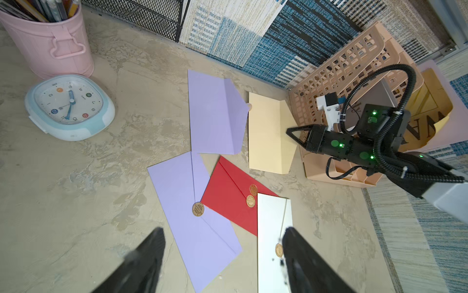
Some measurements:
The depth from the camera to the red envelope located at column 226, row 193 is 14.1 inches.
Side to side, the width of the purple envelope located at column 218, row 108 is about 5.9 inches.
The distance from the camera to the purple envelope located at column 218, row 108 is 17.0 inches.
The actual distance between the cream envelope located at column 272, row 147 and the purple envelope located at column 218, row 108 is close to 7.4 inches.
